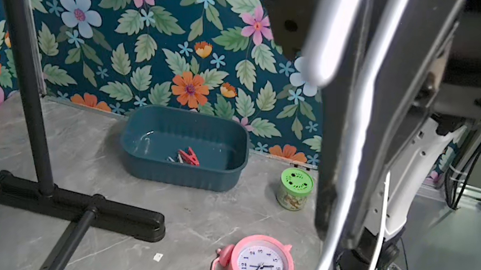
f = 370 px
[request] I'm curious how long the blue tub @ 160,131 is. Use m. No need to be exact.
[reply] 0.26
